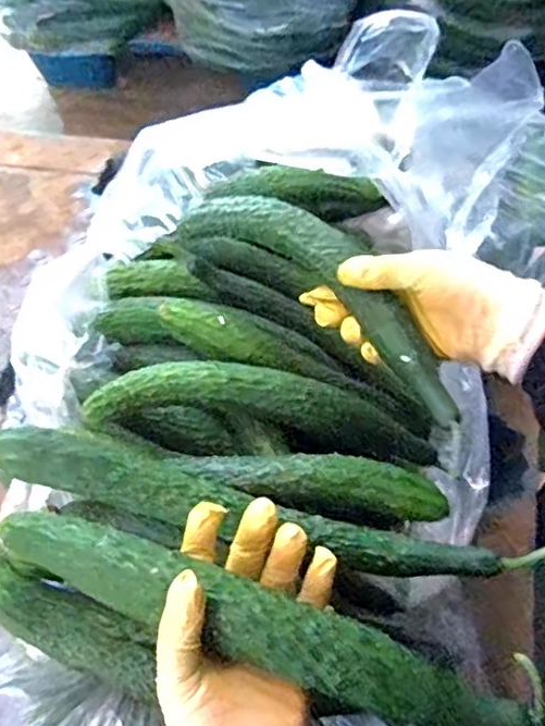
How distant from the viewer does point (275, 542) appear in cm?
37.1

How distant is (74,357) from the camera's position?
556 millimetres

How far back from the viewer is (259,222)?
0.513 meters

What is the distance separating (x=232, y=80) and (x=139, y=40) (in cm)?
19.6

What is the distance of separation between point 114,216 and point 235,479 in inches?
11.65

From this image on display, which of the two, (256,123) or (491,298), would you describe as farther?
(256,123)

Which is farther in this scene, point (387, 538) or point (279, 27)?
point (279, 27)

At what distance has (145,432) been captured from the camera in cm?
55.5

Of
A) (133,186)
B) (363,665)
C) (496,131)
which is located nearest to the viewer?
(363,665)

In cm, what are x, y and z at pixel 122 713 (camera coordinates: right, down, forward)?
(-10.6, 24.8, 42.9)

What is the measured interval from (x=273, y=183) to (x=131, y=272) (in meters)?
0.173

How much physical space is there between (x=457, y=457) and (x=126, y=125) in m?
1.194

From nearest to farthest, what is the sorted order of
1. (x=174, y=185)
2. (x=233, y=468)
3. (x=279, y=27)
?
(x=233, y=468), (x=174, y=185), (x=279, y=27)

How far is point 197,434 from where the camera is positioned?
554 mm

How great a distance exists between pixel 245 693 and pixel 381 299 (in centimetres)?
27.3

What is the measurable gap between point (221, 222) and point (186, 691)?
35.6cm

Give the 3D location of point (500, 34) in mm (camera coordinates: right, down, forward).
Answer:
(387, -554, 1124)

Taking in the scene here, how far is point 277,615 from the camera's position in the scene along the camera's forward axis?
33.1 centimetres

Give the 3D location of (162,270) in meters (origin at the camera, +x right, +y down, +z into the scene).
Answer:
(-0.109, -0.090, 0.630)

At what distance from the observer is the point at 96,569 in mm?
348

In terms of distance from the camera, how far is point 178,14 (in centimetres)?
126.1

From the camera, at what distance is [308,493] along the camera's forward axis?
460 mm
